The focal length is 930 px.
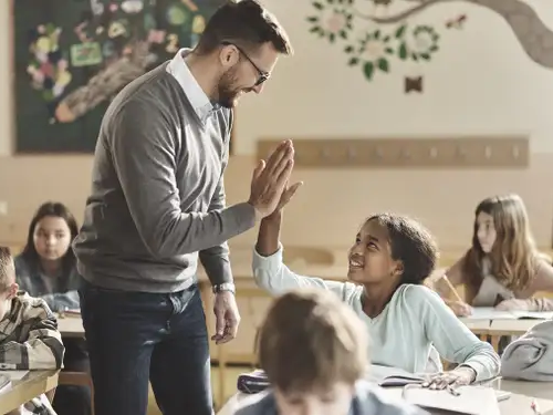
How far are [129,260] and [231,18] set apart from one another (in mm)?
608

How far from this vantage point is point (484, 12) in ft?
16.8

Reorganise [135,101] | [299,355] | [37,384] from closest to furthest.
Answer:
[299,355], [135,101], [37,384]

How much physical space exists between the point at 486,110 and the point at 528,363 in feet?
9.92

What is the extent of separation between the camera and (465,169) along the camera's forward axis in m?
5.21

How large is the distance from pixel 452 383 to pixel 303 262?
3267 millimetres

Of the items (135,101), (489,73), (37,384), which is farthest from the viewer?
(489,73)

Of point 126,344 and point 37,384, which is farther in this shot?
point 37,384

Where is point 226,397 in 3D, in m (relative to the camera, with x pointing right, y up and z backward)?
(-0.26, -1.00, -4.85)

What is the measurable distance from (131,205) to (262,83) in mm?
463

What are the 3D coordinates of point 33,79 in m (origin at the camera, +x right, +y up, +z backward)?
(-1.46, 0.77, -5.57)

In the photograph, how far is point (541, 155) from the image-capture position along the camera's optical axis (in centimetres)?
515

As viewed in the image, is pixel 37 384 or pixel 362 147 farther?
pixel 362 147

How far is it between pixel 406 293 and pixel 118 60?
11.4 ft

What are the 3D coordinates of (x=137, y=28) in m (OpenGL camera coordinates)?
(-0.82, 1.05, -5.43)

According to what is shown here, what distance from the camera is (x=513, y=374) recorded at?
2373 millimetres

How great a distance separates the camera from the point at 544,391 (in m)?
2.27

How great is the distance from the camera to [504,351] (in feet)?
7.97

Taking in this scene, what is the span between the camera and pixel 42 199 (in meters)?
5.66

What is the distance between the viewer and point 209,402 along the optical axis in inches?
92.1

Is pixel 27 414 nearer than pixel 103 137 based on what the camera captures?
No

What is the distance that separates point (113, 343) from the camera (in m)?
2.14

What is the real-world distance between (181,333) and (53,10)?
12.3 feet
